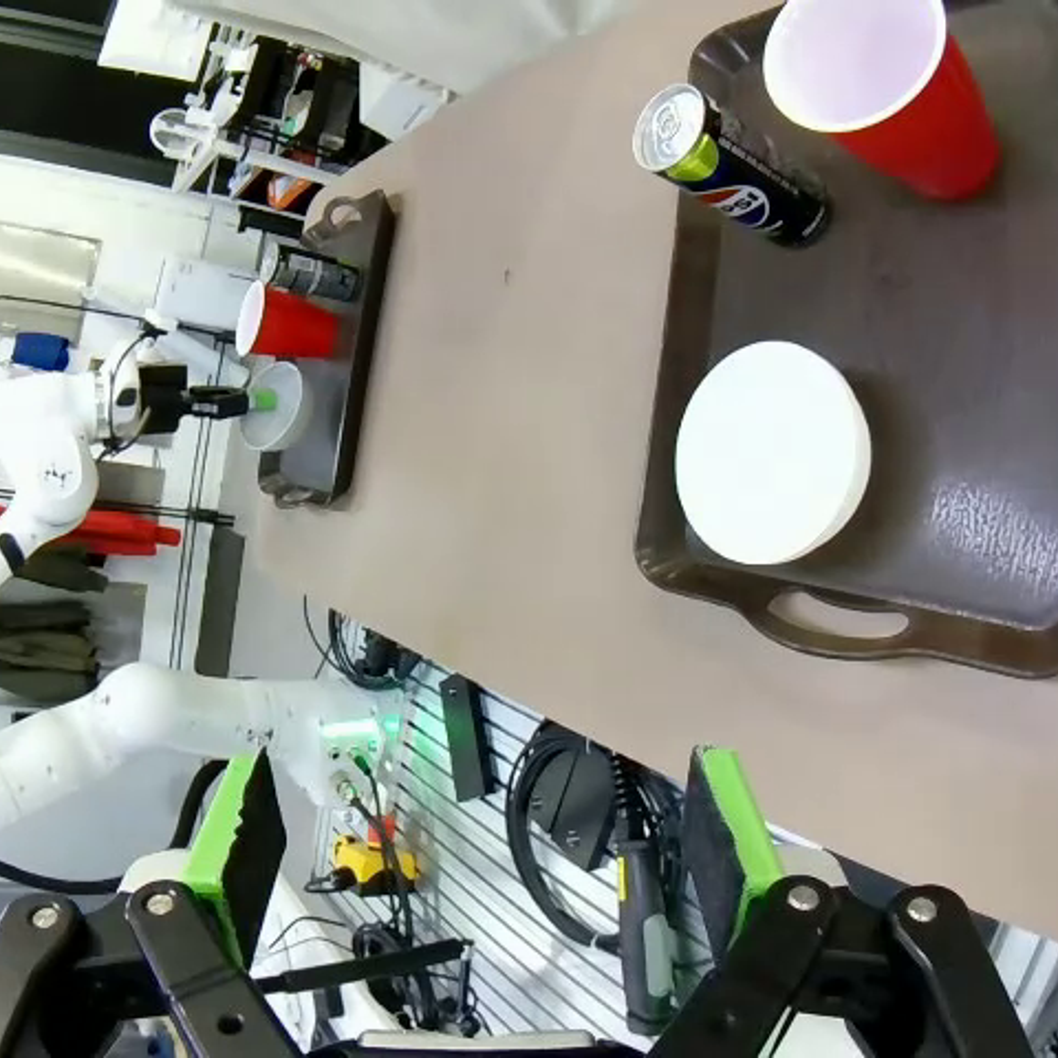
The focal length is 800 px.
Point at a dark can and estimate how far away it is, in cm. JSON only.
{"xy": [688, 142], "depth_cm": 36.4}
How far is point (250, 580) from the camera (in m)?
4.18
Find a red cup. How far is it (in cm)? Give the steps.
Position in the image: (283, 325)
Opposite edges: (284, 358), (291, 294)
Apparent span = sqrt((291 - 284)^2 + (358 - 294)^2) = 64 px
Real span: about 8.1 cm
Depth = focal length * real span / apparent span = 800 * 8.1 / 64 = 101.2 cm
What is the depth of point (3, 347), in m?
3.96
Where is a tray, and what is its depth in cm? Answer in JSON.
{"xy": [964, 314], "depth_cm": 33.6}
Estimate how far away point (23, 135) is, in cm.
380.0
